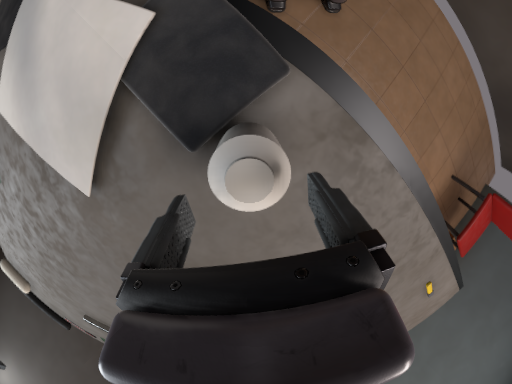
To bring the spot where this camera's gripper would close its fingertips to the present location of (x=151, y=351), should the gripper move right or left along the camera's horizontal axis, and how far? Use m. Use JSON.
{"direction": "left", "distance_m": 0.023}

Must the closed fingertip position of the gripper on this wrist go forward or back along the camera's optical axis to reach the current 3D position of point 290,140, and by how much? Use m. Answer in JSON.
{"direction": "forward", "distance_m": 0.092}

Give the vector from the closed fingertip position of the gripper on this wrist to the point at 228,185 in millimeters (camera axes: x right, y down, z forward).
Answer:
(-17, -11, 13)

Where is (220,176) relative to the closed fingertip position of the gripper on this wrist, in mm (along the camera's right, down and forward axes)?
(-24, -19, 16)

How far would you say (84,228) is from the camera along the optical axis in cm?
30.5

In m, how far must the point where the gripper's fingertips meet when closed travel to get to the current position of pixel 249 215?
0.15

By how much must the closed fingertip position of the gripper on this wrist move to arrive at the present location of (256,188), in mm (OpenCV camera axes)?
(7, -9, 16)

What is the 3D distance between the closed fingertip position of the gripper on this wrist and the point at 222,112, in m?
0.11

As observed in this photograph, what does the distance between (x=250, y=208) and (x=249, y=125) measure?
0.09 meters

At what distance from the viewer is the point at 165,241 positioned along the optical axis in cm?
10.1

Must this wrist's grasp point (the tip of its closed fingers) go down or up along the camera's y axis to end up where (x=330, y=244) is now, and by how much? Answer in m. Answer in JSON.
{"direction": "down", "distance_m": 0.025}

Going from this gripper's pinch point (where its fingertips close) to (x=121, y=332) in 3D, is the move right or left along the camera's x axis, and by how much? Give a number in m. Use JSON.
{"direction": "left", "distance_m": 0.037}

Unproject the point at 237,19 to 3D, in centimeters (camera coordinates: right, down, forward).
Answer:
(-2.0, -18.6, 15.4)

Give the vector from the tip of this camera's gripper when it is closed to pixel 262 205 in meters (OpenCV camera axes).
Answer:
(0.013, 0.007, 0.035)

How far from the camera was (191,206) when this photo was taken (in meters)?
0.29

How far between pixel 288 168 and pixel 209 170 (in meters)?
0.07

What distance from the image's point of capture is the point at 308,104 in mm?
223

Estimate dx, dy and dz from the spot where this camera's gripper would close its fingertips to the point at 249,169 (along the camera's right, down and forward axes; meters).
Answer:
(0.001, -0.024, 0.007)

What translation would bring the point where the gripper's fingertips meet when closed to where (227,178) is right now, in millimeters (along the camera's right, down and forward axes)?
(-17, -17, 10)
